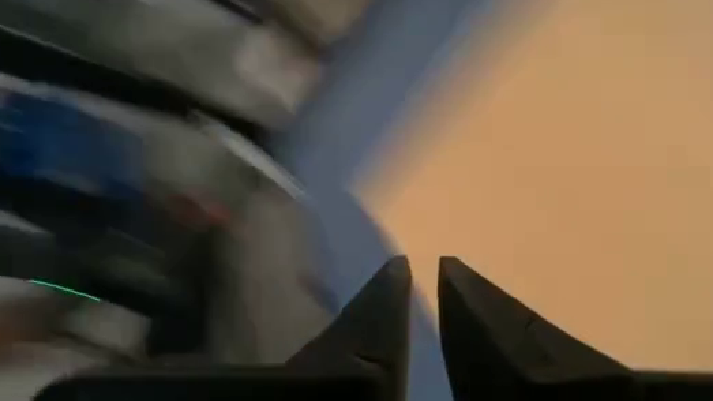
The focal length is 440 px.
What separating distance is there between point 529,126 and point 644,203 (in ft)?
0.370

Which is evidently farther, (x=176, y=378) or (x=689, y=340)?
(x=689, y=340)

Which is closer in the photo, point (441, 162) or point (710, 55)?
point (710, 55)

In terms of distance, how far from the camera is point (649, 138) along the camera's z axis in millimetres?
296

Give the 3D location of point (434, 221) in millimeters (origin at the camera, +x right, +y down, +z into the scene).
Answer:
(77, 21, 432)

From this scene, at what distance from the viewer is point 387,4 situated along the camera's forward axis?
1.755ft

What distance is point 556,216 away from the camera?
0.339 metres

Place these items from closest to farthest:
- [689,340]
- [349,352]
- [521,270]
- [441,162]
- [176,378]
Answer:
[176,378], [349,352], [689,340], [521,270], [441,162]

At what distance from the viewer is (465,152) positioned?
415 mm

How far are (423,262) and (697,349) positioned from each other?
0.230 metres

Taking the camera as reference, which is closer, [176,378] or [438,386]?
[176,378]

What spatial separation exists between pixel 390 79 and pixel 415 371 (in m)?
0.319

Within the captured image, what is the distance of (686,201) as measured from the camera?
0.275 metres

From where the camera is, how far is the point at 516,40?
1.281ft

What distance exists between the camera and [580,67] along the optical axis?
1.121 feet

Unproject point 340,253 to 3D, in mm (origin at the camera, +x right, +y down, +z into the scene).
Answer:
(-19, 63, 534)

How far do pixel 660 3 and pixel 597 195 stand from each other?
14.7 cm

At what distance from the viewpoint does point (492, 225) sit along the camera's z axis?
38.2cm

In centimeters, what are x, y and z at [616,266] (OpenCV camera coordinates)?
(18.6, 4.7, 30.1)

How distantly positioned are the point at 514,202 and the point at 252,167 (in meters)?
0.425

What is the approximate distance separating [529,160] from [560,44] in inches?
3.97

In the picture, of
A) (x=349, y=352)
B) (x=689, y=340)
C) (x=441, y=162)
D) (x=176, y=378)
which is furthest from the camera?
(x=441, y=162)

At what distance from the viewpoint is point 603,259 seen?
1.012ft
